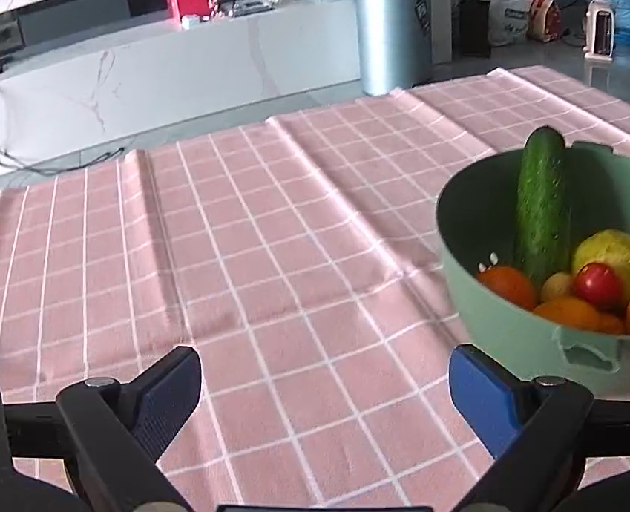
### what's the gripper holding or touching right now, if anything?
nothing

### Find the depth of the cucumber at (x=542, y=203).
0.329 metres.

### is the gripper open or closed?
it's open

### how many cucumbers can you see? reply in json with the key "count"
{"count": 1}

